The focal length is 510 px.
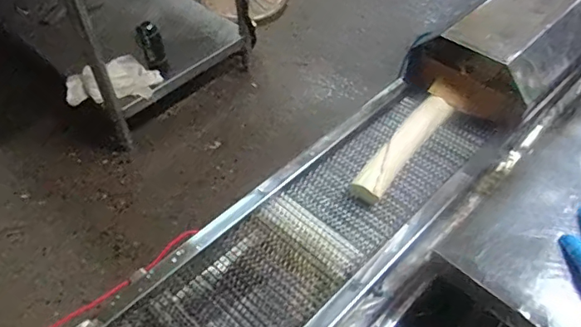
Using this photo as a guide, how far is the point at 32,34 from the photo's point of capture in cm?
214.6

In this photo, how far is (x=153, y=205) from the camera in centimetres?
170.2

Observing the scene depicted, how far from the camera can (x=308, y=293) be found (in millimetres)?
631

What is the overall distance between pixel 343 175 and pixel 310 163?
54mm

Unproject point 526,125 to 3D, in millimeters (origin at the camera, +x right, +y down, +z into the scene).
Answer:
(361, -58, 777)

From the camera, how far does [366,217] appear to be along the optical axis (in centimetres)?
70.8

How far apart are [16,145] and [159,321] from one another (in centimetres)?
156.2

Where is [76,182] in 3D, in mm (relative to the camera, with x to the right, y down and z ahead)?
(-743, 65, 1754)

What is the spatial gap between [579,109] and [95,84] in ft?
4.70

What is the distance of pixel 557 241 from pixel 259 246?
0.39 m

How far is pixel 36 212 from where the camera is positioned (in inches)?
66.11

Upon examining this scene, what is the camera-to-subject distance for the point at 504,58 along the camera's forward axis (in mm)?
745

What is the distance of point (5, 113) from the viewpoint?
1.92 meters

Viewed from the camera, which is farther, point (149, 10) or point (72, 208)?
point (149, 10)

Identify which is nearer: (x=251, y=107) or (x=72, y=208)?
(x=72, y=208)

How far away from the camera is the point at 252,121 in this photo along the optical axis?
6.172 feet

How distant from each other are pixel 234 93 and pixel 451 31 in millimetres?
1219

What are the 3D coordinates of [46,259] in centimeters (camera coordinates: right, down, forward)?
(-74.6, 29.4, 154.4)

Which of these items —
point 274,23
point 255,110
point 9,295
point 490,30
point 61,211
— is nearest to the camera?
point 490,30

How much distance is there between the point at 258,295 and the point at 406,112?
1.342 feet

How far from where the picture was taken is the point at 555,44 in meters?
0.77

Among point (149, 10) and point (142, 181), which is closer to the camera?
point (142, 181)

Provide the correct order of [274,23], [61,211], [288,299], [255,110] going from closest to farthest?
[288,299] < [61,211] < [255,110] < [274,23]
